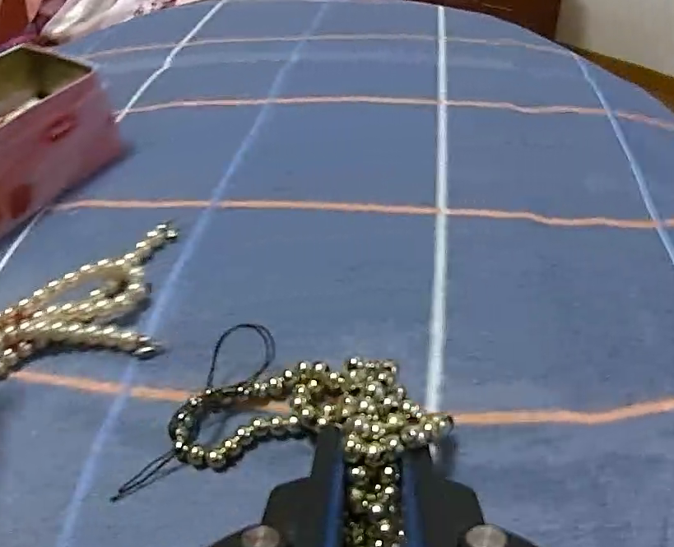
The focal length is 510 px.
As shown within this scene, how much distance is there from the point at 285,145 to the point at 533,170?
113 millimetres

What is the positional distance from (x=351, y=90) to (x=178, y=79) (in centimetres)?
11.4

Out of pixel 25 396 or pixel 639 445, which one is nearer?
pixel 639 445

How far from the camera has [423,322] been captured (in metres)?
0.15

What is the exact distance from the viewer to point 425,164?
21.2 centimetres

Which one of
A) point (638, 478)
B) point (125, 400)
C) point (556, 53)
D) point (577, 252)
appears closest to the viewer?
point (638, 478)

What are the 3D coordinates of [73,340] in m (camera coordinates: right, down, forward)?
(-0.089, 0.021, 0.153)

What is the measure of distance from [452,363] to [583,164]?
0.419 feet

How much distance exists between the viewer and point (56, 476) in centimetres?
12.1

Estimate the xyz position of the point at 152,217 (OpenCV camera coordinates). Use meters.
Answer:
(-0.076, -0.024, 0.199)

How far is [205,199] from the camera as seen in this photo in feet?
0.67

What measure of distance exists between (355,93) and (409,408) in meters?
0.19

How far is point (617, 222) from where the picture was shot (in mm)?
179

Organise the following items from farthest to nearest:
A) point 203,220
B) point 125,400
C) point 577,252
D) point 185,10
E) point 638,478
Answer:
point 185,10 > point 203,220 > point 577,252 > point 125,400 > point 638,478

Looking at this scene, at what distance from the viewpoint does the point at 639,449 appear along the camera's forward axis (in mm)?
111

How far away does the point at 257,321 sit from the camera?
15.7 cm

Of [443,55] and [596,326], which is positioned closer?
[596,326]

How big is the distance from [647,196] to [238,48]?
10.46 inches

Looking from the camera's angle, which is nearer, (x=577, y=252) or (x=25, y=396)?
(x=25, y=396)

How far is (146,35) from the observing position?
0.35 m

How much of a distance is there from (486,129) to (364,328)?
0.13m

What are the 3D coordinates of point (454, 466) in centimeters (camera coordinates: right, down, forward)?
(2.9, 4.8, 11.7)

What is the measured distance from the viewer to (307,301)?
0.530ft
